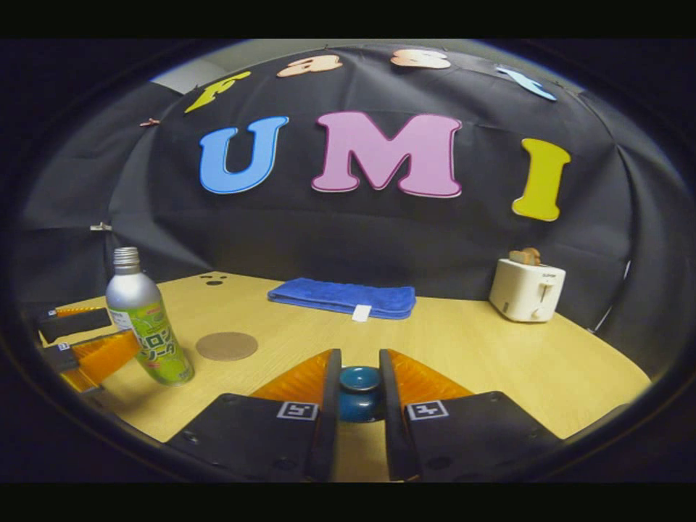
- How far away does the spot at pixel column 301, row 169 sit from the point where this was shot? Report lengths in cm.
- 52.9 cm
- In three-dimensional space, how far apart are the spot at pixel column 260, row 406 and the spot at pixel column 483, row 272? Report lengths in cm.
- 63.8 cm
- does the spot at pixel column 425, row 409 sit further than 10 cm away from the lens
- no
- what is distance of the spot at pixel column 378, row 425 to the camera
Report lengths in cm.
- 14.0 cm
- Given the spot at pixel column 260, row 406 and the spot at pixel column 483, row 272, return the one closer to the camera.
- the spot at pixel column 260, row 406
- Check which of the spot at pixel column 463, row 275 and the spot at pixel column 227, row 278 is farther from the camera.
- the spot at pixel column 227, row 278
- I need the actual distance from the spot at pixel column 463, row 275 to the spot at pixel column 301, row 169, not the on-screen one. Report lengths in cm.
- 55.4 cm
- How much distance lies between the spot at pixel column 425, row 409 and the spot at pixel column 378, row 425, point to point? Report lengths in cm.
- 13.4 cm
